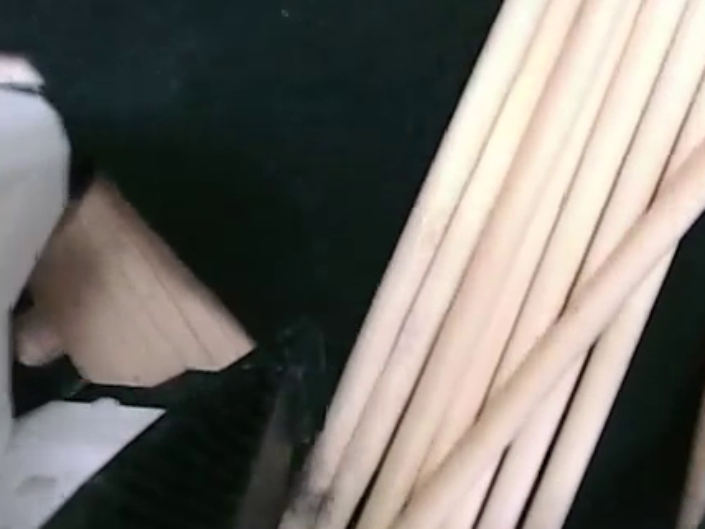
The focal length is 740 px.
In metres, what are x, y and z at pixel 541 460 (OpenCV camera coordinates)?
(0.032, 0.033, 0.123)

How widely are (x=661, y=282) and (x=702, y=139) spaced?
0.93 inches

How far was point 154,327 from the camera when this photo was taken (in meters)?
0.13

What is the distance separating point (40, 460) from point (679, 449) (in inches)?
4.09

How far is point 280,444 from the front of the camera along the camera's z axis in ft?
0.37

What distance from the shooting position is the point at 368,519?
12.7cm

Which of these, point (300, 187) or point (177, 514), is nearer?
point (177, 514)

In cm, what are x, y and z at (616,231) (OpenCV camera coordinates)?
(4.1, -0.5, 11.3)

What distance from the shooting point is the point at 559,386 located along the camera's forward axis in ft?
0.39

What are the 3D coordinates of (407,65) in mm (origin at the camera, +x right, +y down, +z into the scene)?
(9, -31, 116)

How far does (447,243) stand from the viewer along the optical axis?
11.5 cm

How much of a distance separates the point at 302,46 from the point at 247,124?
15 millimetres

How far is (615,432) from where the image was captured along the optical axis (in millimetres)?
124

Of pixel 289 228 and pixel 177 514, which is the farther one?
pixel 289 228

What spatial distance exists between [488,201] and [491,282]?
0.50 inches

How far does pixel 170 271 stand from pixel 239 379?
25mm

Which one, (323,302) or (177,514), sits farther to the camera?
(323,302)

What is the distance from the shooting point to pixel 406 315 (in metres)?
0.12

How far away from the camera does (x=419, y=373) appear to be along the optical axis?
0.12 metres

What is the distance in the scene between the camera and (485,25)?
4.44 inches
